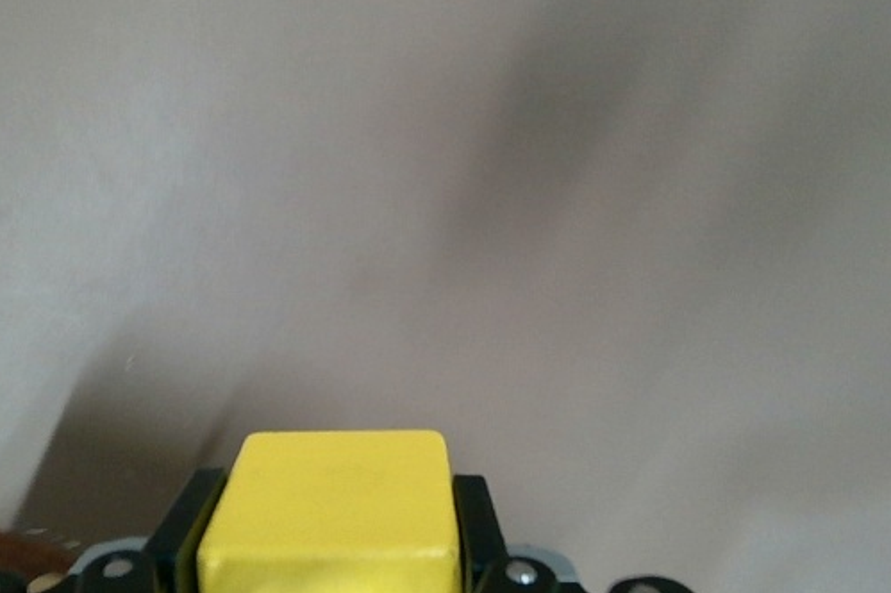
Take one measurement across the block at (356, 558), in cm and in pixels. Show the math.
Actual size ≈ 4.7 cm
Opposite edges: (199, 558), (457, 558)
Apparent size = 457 - 199 = 258 px
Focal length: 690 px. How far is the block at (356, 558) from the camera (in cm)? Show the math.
Depth = focal length * actual size / apparent size = 690 * 4.7 / 258 = 12.6 cm
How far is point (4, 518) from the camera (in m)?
0.47
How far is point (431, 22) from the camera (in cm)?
42.2
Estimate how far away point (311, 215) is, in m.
0.44
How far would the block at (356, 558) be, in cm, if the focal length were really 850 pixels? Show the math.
Depth = focal length * actual size / apparent size = 850 * 4.7 / 258 = 15.5 cm
